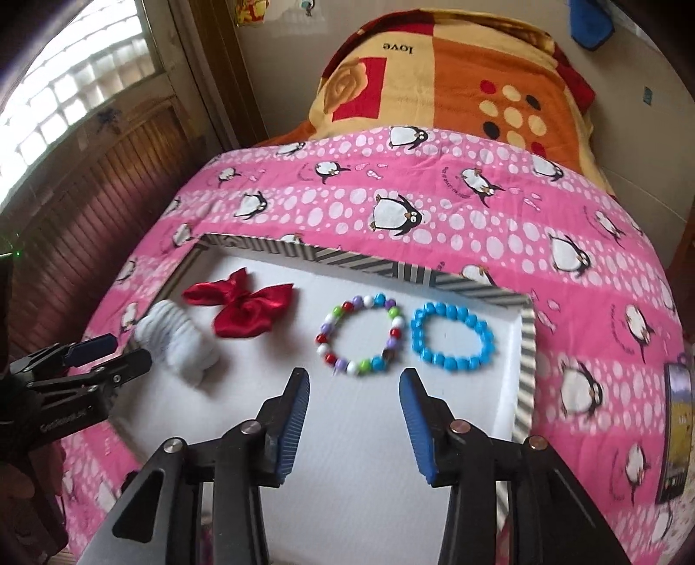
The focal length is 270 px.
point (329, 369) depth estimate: 8 inches
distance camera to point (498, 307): 7 inches
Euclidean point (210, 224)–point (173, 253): 3 inches
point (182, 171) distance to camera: 20 inches
